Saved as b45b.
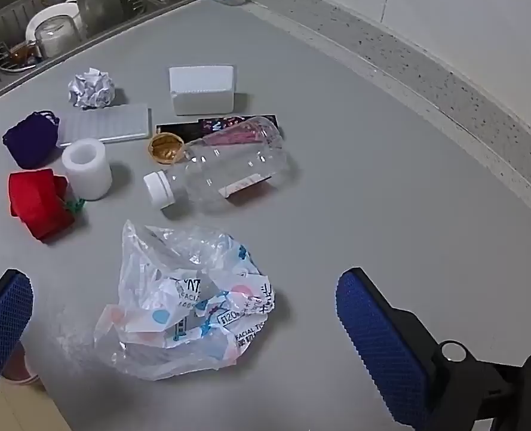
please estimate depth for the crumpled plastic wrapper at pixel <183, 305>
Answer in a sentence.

It's about 0.252 meters away.

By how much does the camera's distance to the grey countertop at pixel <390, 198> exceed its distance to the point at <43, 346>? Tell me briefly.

About 0.114 meters.

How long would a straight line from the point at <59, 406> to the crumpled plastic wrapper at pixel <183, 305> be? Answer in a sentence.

I'd say 0.135 meters.

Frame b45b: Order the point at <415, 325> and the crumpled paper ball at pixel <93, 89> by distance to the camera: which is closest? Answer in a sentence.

The nearer one is the point at <415, 325>.

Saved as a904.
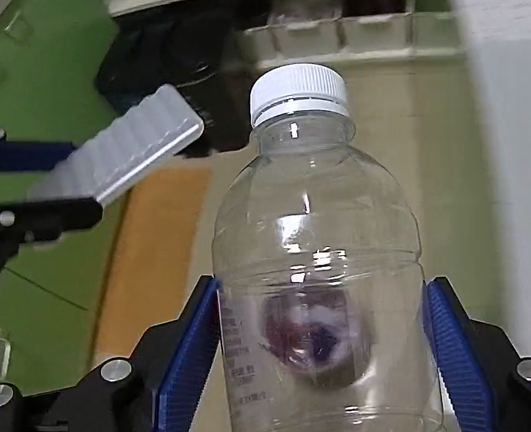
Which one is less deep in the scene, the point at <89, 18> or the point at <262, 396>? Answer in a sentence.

It looks like the point at <262, 396> is nearer.

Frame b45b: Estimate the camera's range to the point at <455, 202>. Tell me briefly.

Roughly 0.371 meters.

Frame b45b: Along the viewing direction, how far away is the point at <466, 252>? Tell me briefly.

0.341 meters from the camera.

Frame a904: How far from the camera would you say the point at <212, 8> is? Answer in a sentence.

I'd estimate 1.126 meters.

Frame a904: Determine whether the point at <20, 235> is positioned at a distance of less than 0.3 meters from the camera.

Yes.

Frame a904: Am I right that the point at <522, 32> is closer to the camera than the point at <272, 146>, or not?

No.

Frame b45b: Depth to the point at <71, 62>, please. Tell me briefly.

Somewhere near 0.440 meters.

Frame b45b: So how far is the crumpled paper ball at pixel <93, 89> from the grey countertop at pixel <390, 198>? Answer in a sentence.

It's about 0.343 meters.

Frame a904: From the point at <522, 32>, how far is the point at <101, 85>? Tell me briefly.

Looks like 1.130 meters.

